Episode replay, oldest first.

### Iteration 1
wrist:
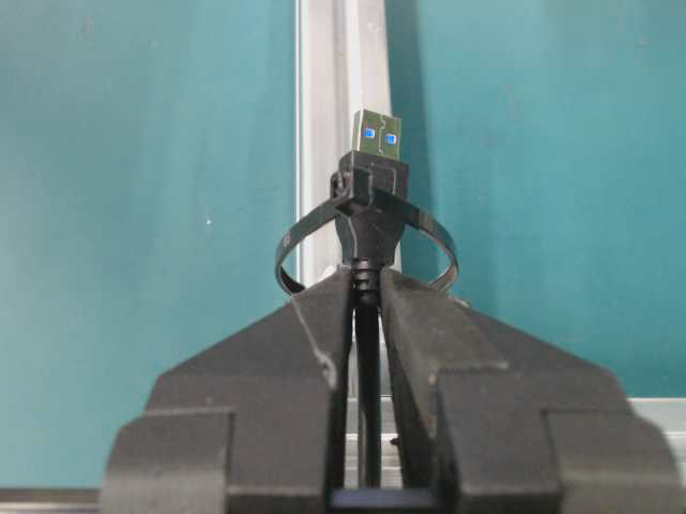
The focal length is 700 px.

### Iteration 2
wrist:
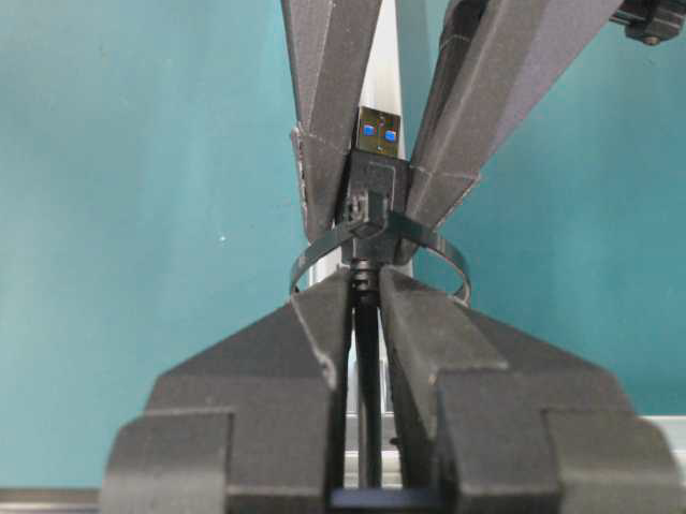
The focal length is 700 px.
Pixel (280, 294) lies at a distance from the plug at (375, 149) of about 0.103 m.
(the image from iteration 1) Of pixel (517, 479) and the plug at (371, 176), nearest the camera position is pixel (517, 479).
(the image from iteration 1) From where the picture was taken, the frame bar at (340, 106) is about 0.237 m away.
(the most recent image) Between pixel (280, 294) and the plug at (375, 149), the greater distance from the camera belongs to pixel (280, 294).
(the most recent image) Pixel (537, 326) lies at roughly 0.240 m from the camera.
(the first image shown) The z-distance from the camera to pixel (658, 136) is 0.280 m.
